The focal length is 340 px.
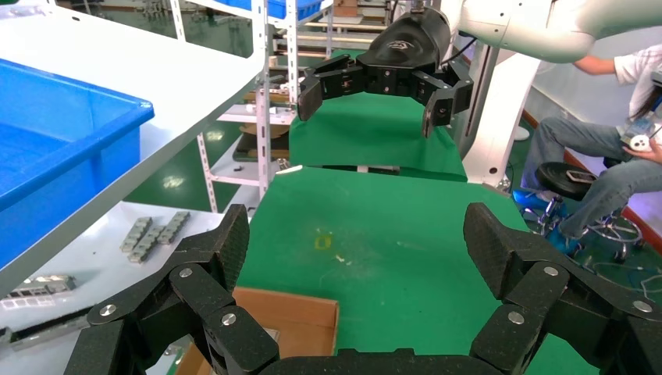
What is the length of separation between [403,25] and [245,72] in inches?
14.89

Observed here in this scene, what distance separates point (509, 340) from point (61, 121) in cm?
48.5

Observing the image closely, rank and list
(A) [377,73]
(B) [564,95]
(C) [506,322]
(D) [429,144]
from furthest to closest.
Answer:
(B) [564,95], (D) [429,144], (A) [377,73], (C) [506,322]

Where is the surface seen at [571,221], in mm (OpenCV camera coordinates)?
(1175, 146, 1649)

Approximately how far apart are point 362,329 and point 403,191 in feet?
1.25

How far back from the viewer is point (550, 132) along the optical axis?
1867mm

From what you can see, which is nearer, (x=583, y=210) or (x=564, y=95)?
(x=583, y=210)

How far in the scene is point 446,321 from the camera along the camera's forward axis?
0.52m

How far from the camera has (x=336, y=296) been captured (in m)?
0.54

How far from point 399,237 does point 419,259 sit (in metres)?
0.07

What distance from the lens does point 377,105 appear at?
4.291 ft

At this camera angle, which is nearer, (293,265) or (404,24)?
(404,24)

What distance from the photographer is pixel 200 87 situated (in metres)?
0.55

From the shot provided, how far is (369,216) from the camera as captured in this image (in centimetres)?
71.2

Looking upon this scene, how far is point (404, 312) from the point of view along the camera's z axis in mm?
527

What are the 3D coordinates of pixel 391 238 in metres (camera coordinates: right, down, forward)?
(0.116, 0.092, 0.662)

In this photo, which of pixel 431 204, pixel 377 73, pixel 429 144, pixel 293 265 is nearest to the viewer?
pixel 377 73

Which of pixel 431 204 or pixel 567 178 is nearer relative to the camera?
pixel 431 204

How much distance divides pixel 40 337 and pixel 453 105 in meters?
0.75

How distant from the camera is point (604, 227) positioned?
6.160ft

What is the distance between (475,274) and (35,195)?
60.8cm

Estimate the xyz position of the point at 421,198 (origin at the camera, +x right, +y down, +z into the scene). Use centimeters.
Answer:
(20.5, 1.5, 78.1)

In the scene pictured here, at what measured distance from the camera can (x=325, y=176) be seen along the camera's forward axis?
83.0 cm
